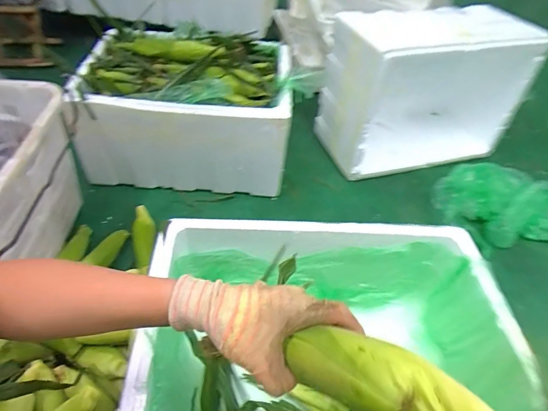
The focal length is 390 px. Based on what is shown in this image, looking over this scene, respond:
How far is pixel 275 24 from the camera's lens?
1.760 m

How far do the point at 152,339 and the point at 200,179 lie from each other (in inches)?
26.45

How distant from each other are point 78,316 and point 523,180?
1.273 metres

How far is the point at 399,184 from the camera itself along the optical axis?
1325mm

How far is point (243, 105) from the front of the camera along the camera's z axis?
1.033m

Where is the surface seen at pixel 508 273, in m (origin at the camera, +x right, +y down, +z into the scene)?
(0.642, 0.187, 1.078)

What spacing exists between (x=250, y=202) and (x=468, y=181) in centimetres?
66.4

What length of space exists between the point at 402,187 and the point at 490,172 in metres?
0.258

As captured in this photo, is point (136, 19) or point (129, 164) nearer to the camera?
point (129, 164)

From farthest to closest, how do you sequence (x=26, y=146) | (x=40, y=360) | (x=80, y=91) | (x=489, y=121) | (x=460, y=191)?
(x=489, y=121)
(x=460, y=191)
(x=80, y=91)
(x=26, y=146)
(x=40, y=360)

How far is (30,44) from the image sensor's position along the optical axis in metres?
1.546

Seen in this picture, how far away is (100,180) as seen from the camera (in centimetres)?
113.7

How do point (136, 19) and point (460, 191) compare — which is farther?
point (136, 19)

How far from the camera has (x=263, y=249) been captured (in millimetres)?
774

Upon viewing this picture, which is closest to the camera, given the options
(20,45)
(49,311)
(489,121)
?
(49,311)

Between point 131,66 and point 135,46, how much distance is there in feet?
0.224

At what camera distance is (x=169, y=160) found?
1.100 m

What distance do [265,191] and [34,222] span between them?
0.617 m

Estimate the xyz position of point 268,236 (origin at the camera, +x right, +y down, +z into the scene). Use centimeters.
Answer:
(-1.0, 6.0, 75.3)

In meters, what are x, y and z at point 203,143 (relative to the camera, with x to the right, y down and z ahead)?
(-0.190, -0.170, 1.060)

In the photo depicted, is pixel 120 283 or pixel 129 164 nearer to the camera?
pixel 120 283

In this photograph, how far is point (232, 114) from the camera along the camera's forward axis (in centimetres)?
101.0

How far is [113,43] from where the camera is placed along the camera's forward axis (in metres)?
1.117
